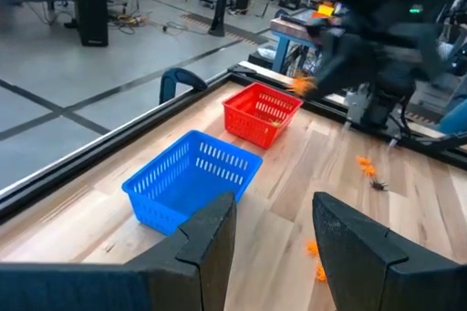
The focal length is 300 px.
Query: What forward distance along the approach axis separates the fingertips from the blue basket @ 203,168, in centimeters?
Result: 30.9 cm
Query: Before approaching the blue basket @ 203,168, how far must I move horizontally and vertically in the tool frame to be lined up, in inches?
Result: 3.2 in to the left, then 4.4 in down
